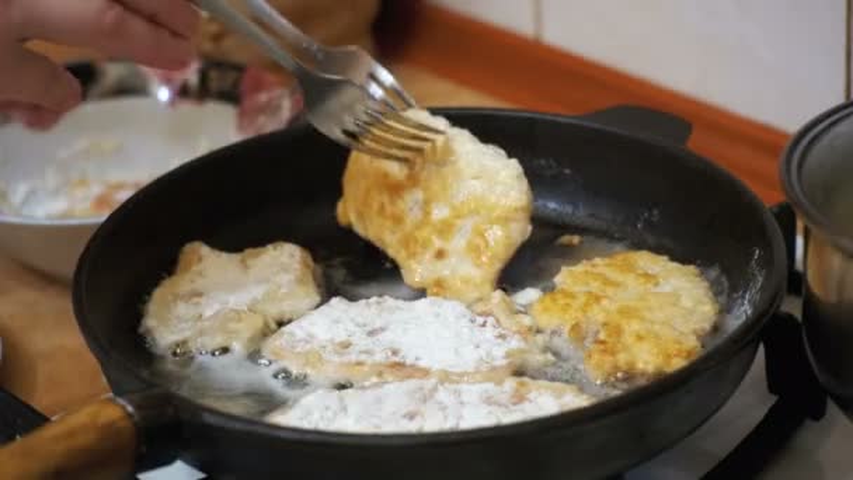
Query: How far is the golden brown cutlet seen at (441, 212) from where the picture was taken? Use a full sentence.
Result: Seen from the camera, the golden brown cutlet seen at (441, 212) lies at a depth of 0.836 meters.
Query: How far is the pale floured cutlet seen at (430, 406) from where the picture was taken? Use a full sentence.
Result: Seen from the camera, the pale floured cutlet seen at (430, 406) lies at a depth of 0.706 meters.
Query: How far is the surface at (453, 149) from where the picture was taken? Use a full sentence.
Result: Seen from the camera, the surface at (453, 149) lies at a depth of 0.842 meters.
